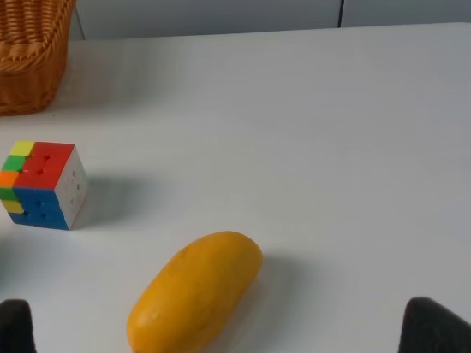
If this photo were flipped left-to-right, would the mango be to the left or right of the cube seen at (41,185)?

left

In the camera's image, would moving the cube seen at (41,185) straight to the right head it toward the mango?

yes

